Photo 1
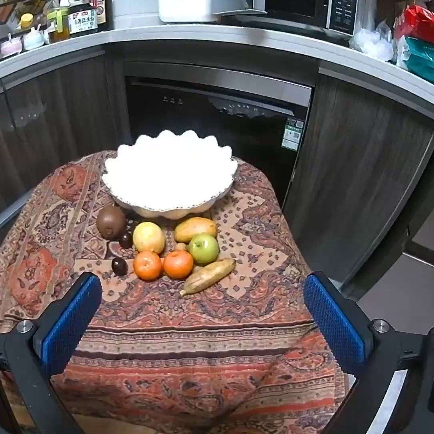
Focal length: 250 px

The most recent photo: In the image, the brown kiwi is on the left.
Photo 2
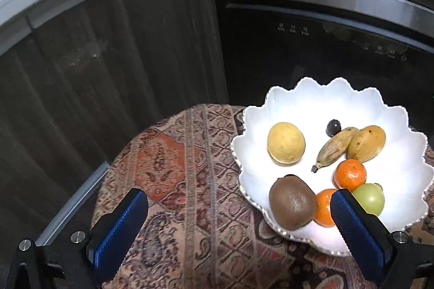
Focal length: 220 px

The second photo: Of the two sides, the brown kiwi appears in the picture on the right.
